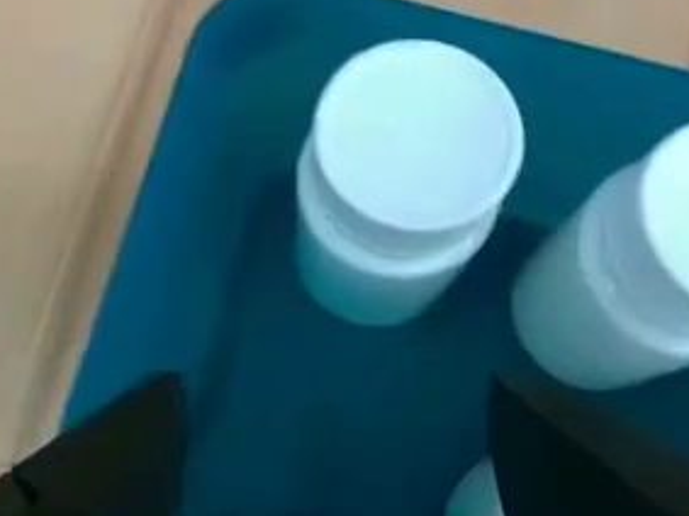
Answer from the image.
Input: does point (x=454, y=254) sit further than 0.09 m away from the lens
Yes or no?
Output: Yes.
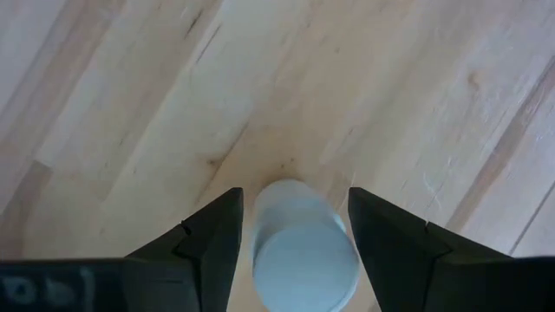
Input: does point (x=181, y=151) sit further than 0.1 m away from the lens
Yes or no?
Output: Yes.
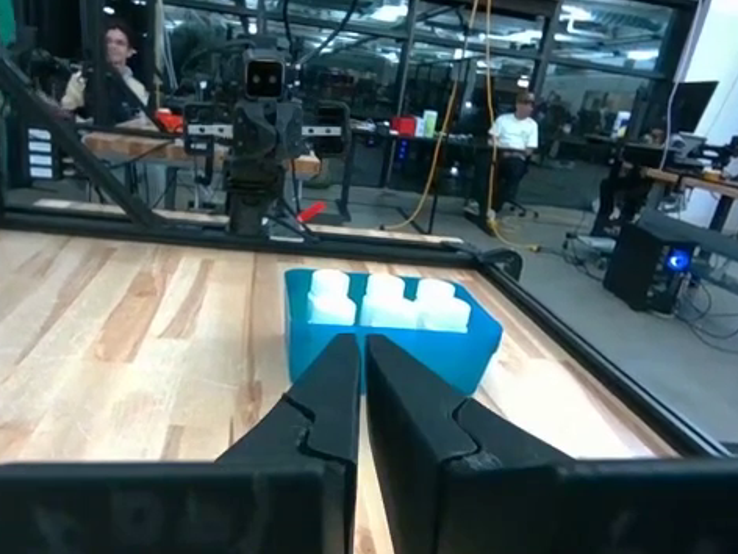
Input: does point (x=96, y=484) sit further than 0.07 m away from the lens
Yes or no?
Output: No.
